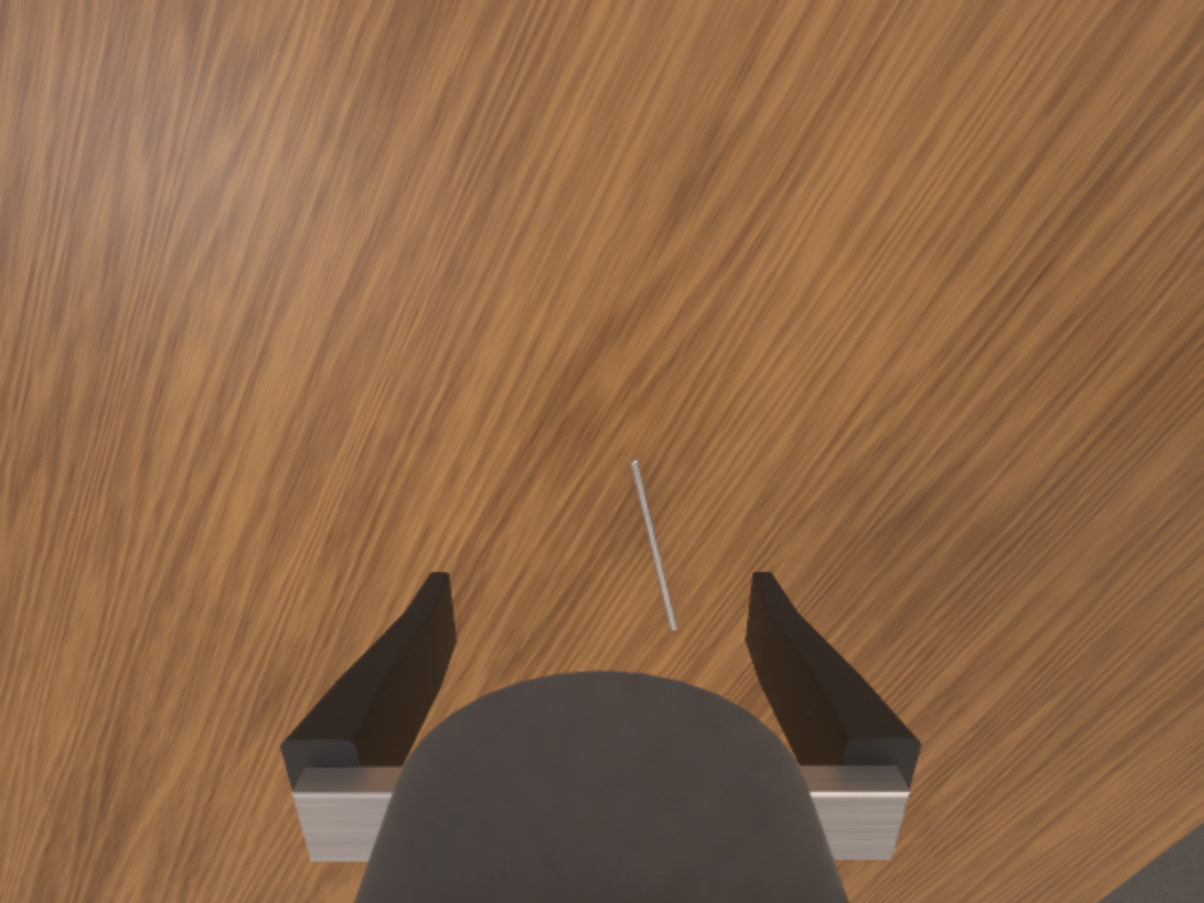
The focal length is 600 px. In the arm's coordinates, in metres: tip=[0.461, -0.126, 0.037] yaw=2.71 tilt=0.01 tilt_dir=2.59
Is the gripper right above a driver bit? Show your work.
Driver bit: at (653, 542)
Where the gripper would land: (598, 482)
Gap right in the image ≈ 0.022 m
Gap up in the image ≈ -0.024 m
Image right, in the arm's axes = (cos(yaw), sin(yaw)) = (cos(2.71), sin(2.71)) = (-0.908, 0.418)
Image up, in the arm's axes = (-sin(yaw), cos(yaw)) = (-0.418, -0.908)
Move = gap right · image right + gap up · image up = 0.022 · (-0.908, 0.418) + (-0.024) · (-0.418, -0.908) = (-0.010, 0.031) m
Target = tip + move = (0.461, -0.126) + (-0.010, 0.031) = (0.451, -0.095) m
Distance to move = √((-0.010)² + 0.031²) = 0.033 m
Lined up (within 0.02 m)? 0.033 ≥ 0.02, so no
